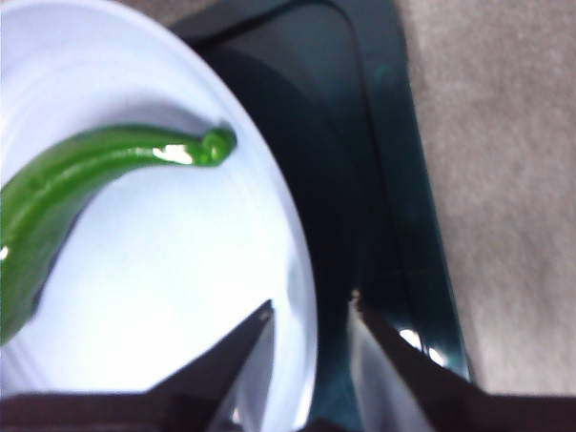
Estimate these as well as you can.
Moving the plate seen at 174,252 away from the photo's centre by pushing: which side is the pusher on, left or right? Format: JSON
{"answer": "right"}
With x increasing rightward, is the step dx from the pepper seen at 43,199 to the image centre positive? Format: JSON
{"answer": "yes"}
